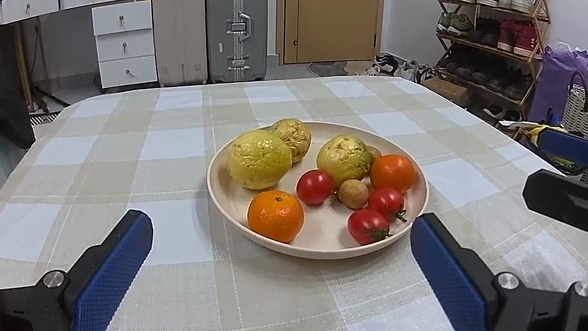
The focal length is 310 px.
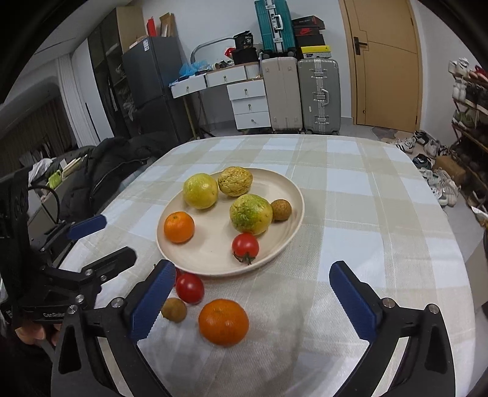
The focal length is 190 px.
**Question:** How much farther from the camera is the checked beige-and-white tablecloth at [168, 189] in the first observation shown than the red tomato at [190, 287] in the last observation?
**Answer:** 18.7 cm.

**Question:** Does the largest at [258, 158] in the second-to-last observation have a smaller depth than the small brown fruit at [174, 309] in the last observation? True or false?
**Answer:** False.

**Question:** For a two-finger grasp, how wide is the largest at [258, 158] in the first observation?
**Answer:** 6.9 cm.

